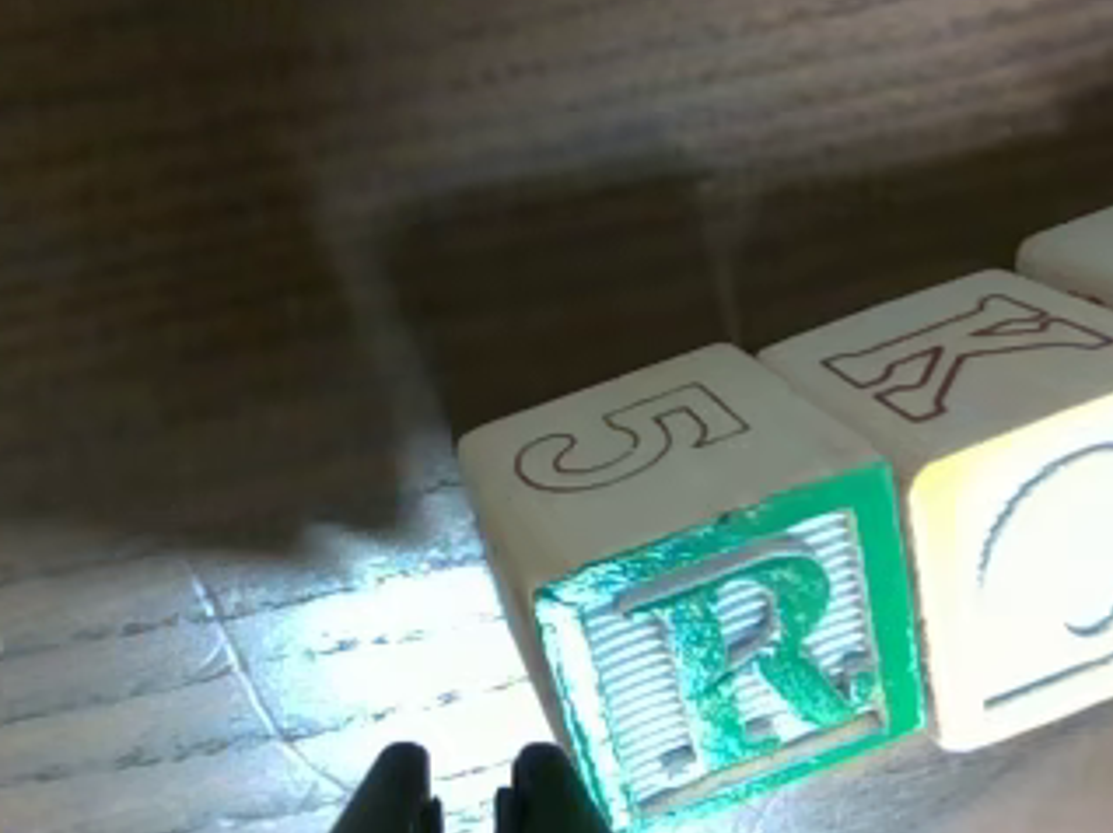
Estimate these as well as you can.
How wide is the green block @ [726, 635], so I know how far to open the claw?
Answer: It measures about 2.9 centimetres.
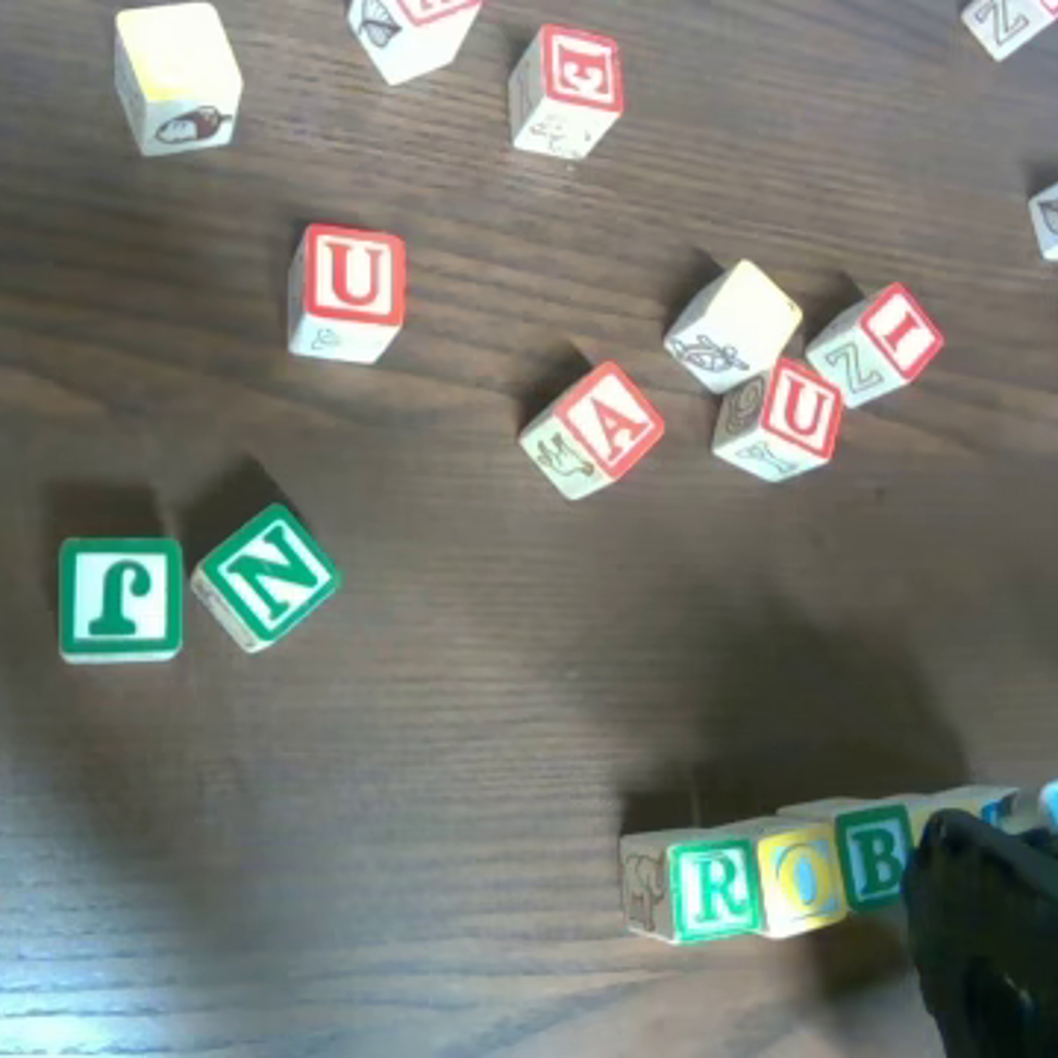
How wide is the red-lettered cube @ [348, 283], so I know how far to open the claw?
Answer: It measures about 3.4 centimetres.
